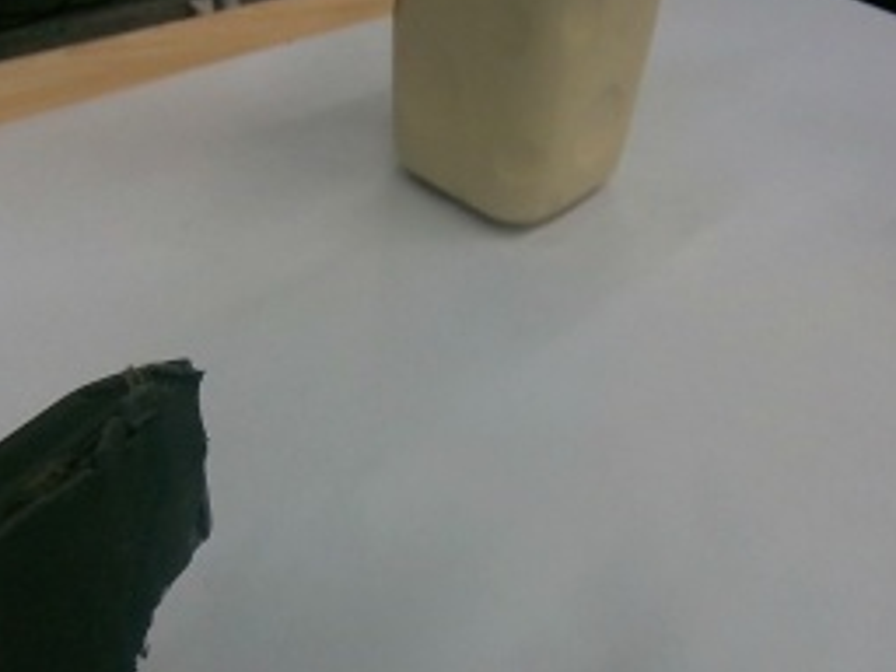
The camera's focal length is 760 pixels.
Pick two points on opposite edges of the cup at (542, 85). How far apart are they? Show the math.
True span ≈ 9.7 cm
Edges: (393, 85), (638, 85)
Span in pixels = 638 - 393 = 245 px
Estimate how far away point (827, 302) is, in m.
0.309
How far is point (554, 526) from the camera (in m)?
0.218
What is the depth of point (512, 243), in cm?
30.9
